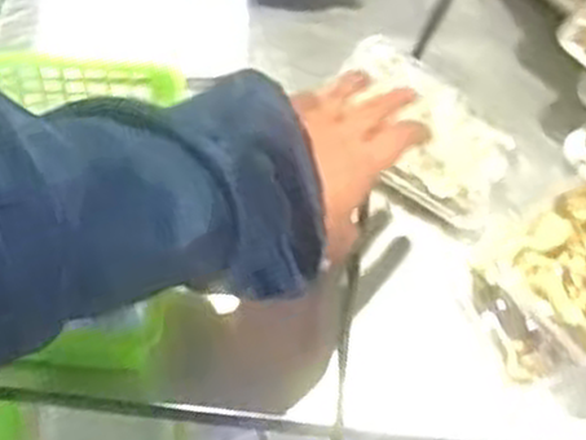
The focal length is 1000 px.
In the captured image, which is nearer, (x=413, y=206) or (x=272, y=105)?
(x=272, y=105)

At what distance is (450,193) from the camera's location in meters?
0.781

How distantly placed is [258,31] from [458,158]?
224 mm

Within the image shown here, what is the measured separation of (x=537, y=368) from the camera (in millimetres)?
739

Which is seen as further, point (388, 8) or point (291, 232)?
point (388, 8)

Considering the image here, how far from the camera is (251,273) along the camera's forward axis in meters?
0.514

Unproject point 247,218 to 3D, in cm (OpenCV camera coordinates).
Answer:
(-2.3, -0.1, 51.7)

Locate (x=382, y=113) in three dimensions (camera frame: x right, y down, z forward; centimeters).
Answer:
(5.8, -7.0, 66.5)

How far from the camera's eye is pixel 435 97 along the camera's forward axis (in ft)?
2.691

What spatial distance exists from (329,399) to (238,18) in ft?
1.180

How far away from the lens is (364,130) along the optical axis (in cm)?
65.0

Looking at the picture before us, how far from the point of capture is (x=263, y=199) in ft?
1.712

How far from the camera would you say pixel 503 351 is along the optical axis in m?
0.741

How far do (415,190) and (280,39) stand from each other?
208mm

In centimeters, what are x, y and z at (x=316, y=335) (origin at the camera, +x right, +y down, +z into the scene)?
(1.7, 8.6, 75.9)

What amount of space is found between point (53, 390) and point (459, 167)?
349 mm

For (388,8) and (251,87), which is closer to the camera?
(251,87)

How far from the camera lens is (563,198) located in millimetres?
767

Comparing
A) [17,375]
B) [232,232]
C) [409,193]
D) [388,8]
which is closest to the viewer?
[232,232]

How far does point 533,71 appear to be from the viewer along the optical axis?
87.5 centimetres

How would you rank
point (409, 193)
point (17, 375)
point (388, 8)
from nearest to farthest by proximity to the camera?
point (17, 375), point (409, 193), point (388, 8)

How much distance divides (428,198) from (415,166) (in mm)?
26

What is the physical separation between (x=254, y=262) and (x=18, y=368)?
273 millimetres
